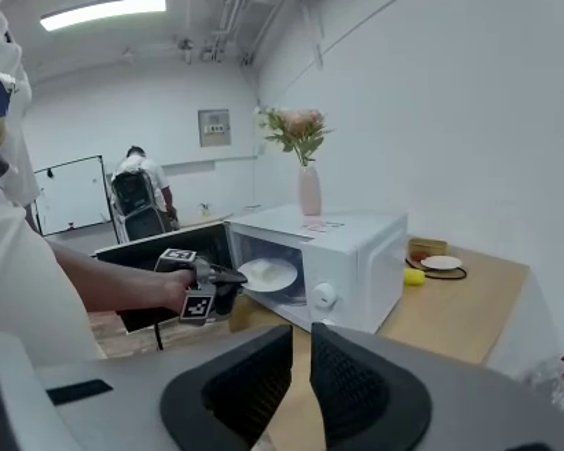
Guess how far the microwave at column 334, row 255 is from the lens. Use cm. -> 30
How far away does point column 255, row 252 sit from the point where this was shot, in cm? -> 64
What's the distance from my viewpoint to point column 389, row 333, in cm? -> 40
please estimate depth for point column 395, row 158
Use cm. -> 104
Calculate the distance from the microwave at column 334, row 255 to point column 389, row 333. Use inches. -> 11
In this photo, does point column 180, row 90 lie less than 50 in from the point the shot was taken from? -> No.
